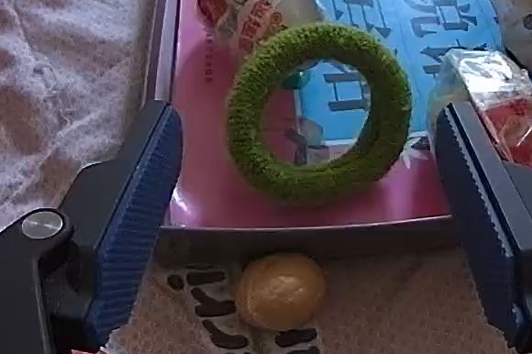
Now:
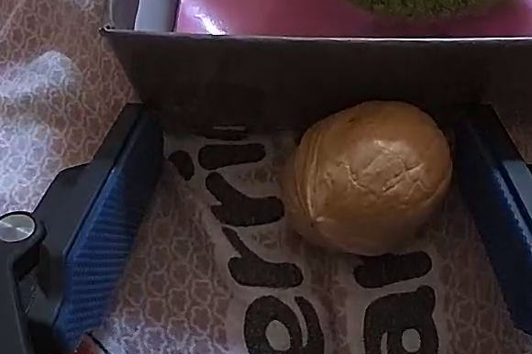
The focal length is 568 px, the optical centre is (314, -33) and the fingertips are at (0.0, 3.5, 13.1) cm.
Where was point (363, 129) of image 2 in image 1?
[274, 270]
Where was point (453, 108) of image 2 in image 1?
[326, 256]
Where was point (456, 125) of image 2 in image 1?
[330, 263]
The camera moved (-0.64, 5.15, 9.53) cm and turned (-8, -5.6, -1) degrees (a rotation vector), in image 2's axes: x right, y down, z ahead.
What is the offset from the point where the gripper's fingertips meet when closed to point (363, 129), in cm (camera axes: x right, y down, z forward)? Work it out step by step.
In image 1: (274, 270)
Lens distortion: too large to triangulate
Estimated depth: about 9.9 cm
Right of the camera = (x - centre x) * depth / focal length = (363 - 314) * 9.9 / 568 = 0.9 cm
Down from the camera = (y - centre y) * depth / focal length = (129 - (-33)) * 9.9 / 568 = 2.8 cm
Offset = (right, down, depth) - fingertips = (0.9, 2.8, 9.9) - (0.0, 3.5, 13.1) = (0.9, -0.7, -3.2) cm
Is that point where the fingertips would close? maybe
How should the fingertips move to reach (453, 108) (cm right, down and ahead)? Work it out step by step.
In image 1: (326, 256)
Lens distortion: too large to triangulate
Estimated depth: about 11.4 cm
Right of the camera: about 2.9 cm
Down from the camera: about 3.0 cm
Offset = (right, down, depth) - fingertips = (2.9, 3.0, 11.4) - (0.0, 3.5, 13.1) = (2.9, -0.5, -1.7) cm
Is that point where the fingertips would close? maybe
